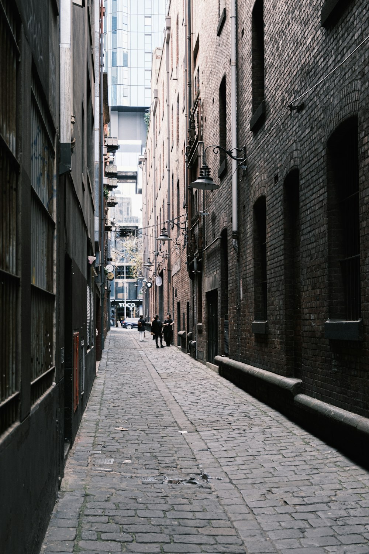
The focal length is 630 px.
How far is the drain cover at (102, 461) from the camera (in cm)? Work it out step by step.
Opposite edges: (93, 461), (114, 461)
Actual size: about 22.1 cm
Size in pixels = 114 - 93 = 21 px
Depth = focal length * actual size / size in pixels = 630 * 22.1 / 21 = 663.0 cm
